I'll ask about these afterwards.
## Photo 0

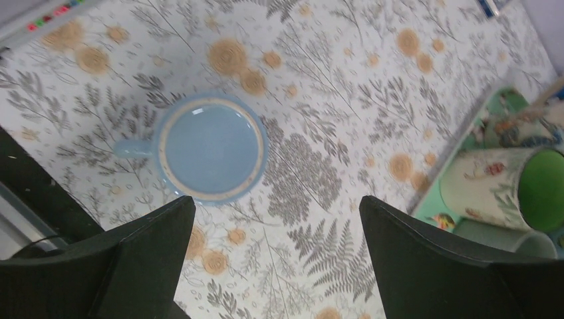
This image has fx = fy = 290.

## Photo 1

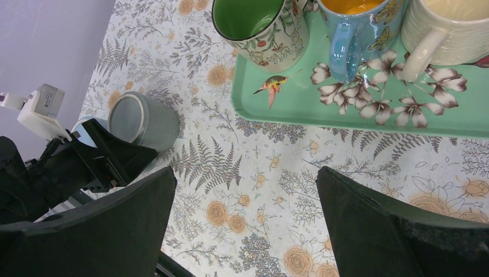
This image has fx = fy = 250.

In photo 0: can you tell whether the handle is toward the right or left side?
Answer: left
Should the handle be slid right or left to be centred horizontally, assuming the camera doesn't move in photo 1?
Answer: left
